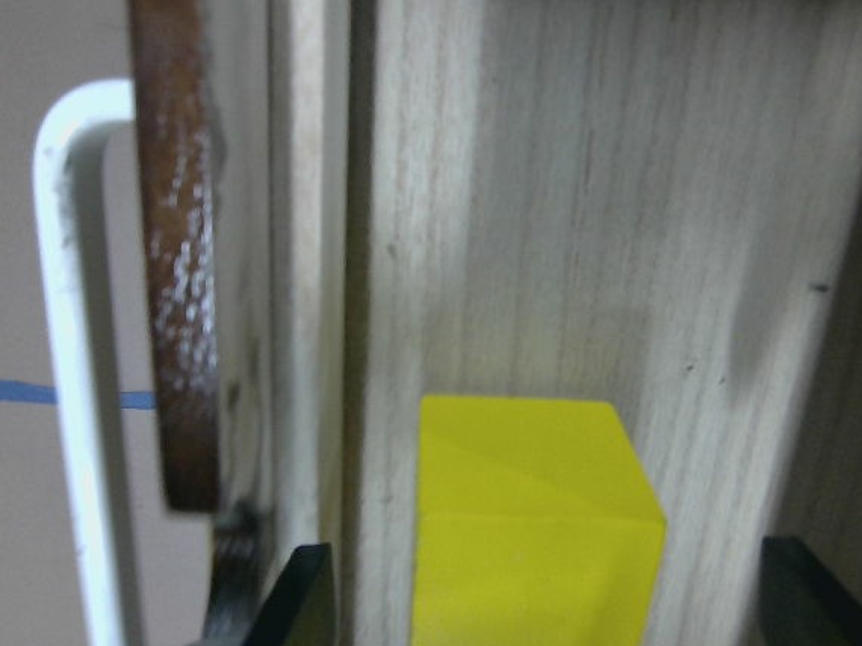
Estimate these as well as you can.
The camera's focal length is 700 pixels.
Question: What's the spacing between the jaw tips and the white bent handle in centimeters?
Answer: Distance is 12.9 cm.

